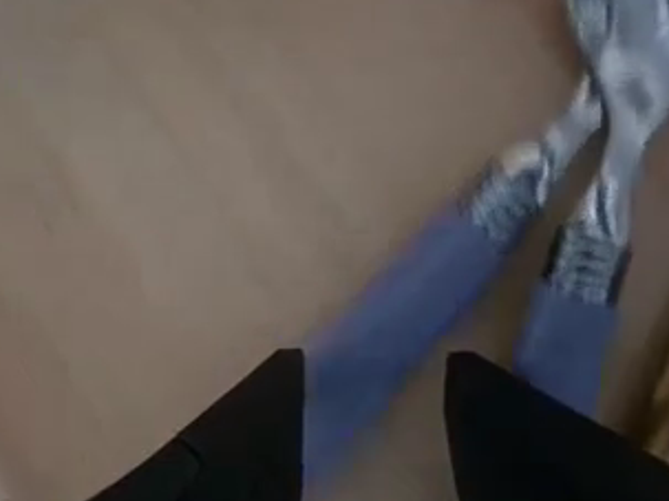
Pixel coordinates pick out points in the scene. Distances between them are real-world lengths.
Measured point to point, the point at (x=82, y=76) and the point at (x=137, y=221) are thirty millimetres apart.
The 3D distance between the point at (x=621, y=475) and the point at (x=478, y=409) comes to twenty-five millimetres.
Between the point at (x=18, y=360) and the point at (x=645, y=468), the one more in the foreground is the point at (x=645, y=468).
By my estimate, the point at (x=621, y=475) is sixty-seven millimetres from the camera.
